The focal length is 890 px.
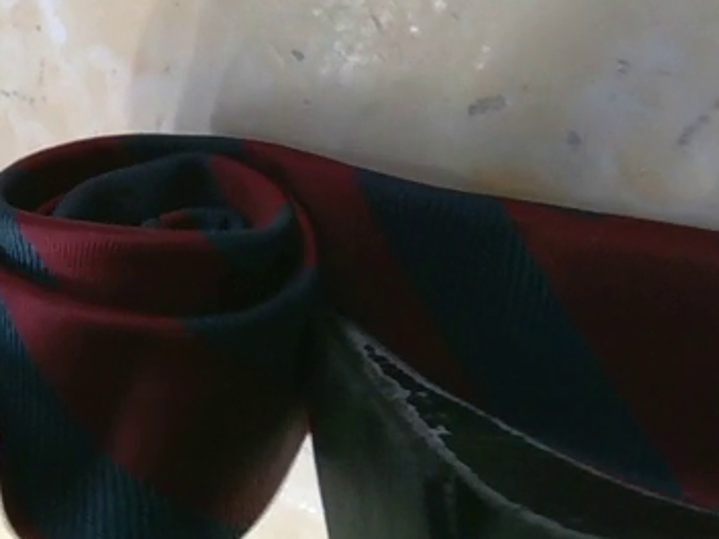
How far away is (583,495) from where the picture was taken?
0.082 meters

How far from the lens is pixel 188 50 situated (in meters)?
0.164

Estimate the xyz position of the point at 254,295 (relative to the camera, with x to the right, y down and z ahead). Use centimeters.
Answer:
(-1.5, 0.4, 12.8)

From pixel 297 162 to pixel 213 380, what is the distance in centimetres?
4.5

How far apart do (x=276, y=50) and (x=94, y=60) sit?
50 mm

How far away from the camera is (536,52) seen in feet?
0.419

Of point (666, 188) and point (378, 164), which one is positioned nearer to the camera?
point (666, 188)

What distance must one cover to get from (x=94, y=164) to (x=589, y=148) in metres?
0.078

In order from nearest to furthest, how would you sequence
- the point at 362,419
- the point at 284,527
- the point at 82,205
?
the point at 362,419, the point at 82,205, the point at 284,527

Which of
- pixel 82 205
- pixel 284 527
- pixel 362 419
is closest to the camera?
pixel 362 419

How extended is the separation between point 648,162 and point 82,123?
0.387 feet

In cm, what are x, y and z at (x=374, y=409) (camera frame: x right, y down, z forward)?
(0.1, 1.7, 10.9)

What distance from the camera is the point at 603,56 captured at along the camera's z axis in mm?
123

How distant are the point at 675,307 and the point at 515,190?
0.088 feet

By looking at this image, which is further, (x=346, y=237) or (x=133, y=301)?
(x=346, y=237)

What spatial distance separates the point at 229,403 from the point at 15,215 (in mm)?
40

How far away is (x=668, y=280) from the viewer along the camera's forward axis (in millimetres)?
124

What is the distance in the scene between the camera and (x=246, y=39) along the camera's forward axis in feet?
0.508

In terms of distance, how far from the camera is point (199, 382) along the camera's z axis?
121 millimetres

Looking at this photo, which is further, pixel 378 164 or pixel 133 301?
pixel 378 164

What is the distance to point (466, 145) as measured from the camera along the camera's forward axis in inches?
5.45

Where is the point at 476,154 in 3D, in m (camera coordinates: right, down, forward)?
(0.017, -0.017, 0.138)

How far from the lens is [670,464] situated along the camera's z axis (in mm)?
130
